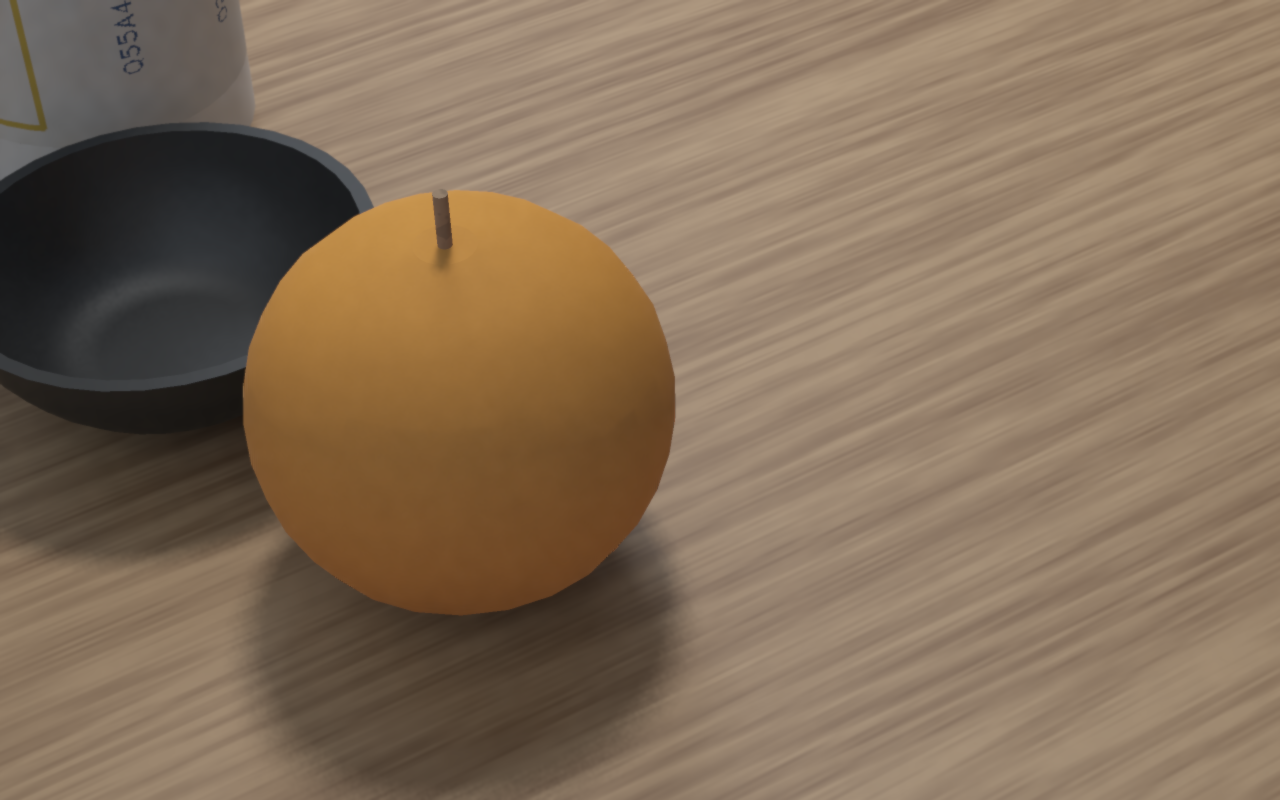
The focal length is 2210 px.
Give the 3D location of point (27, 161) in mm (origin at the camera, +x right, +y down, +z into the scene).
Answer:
(-132, -51, 478)

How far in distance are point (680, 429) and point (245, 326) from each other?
9.1 centimetres

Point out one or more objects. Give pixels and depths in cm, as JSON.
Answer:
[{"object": "bowl", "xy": [155, 267], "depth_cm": 45.6}]

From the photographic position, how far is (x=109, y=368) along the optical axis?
0.435m

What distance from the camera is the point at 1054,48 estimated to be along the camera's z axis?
52.1 cm

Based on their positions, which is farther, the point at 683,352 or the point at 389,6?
the point at 389,6

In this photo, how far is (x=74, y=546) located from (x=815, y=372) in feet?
0.476

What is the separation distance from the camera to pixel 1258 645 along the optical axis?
1.247 feet

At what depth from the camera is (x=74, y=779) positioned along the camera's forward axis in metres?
0.364

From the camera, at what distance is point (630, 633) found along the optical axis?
385 millimetres

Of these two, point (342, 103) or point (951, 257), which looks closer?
point (951, 257)

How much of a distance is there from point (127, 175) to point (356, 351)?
5.04 inches

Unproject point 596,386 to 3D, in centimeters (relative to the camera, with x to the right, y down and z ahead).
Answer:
(-0.7, -0.2, 35.3)

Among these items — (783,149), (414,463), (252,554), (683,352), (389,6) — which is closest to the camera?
(414,463)

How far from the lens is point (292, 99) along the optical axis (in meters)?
0.512

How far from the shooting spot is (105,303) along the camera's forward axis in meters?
0.450

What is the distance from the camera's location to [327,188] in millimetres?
443

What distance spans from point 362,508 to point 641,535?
0.226ft
